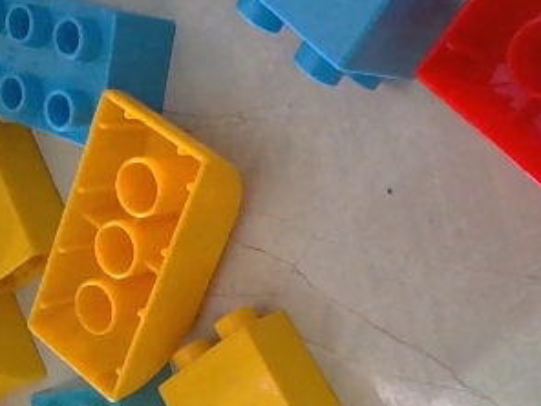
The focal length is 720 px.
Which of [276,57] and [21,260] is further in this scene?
[21,260]

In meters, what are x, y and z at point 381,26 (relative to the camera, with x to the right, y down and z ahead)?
(0.018, -0.029, 0.116)

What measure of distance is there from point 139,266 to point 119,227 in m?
0.010

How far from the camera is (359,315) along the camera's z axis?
157mm

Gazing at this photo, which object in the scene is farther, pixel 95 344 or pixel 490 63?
pixel 95 344

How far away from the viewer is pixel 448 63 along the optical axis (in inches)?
4.56

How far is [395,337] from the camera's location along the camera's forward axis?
15.2cm

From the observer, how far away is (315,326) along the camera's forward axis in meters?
0.163

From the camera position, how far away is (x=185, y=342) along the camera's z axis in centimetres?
18.4

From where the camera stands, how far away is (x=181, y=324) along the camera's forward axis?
6.88 inches

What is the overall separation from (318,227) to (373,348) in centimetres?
2.9

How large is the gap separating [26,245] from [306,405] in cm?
8.6

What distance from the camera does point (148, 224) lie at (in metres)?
0.164

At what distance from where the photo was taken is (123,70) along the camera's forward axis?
0.551 ft

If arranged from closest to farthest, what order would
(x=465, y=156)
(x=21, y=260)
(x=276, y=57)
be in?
(x=465, y=156)
(x=276, y=57)
(x=21, y=260)

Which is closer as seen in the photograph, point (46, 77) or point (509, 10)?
point (509, 10)

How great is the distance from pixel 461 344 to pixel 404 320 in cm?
1.3

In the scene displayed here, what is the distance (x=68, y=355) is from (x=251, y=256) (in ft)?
0.160

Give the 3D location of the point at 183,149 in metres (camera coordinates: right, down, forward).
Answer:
(-0.017, -0.011, 0.150)

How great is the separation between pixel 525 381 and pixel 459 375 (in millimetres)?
14

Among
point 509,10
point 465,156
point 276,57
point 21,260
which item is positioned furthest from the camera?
point 21,260

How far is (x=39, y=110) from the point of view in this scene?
0.177 m

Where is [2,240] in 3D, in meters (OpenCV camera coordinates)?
(-0.068, 0.010, 0.197)
